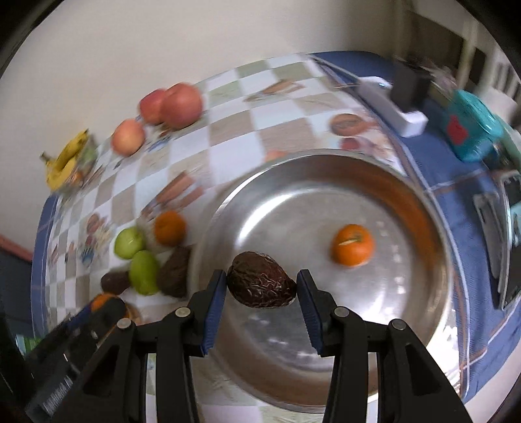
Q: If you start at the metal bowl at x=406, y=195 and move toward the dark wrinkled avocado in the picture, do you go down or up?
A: down
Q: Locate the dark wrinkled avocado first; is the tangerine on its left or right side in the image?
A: right
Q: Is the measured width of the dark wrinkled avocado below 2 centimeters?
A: no
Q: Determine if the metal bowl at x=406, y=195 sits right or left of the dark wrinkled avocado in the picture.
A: right
